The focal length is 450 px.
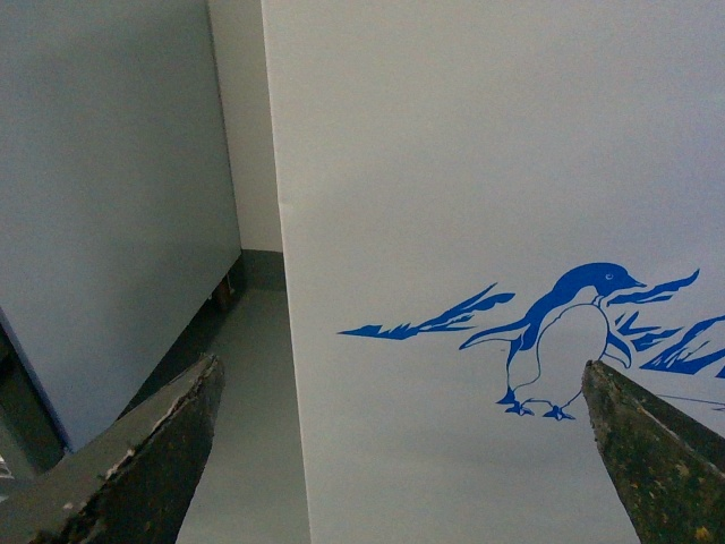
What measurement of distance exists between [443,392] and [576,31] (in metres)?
0.24

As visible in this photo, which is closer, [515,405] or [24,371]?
[515,405]

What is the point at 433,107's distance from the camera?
0.764 feet

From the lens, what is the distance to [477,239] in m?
0.27

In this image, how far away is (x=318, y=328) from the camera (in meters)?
0.33

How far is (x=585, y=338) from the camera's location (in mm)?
291

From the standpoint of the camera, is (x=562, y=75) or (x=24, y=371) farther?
(x=24, y=371)

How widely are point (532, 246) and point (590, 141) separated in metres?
0.06

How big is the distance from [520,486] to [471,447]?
0.06m

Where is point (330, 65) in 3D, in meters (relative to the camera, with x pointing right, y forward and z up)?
(-0.016, 0.231, 0.109)

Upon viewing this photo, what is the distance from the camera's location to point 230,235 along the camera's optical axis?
0.95 metres

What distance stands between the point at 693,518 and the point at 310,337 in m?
0.28

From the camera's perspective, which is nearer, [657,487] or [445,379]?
[657,487]

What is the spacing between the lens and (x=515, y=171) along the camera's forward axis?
243mm

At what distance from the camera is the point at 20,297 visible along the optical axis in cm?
47.2

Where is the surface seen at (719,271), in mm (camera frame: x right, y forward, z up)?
(202, 253, 4)

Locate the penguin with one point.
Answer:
[568, 340]

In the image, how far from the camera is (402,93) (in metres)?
0.23
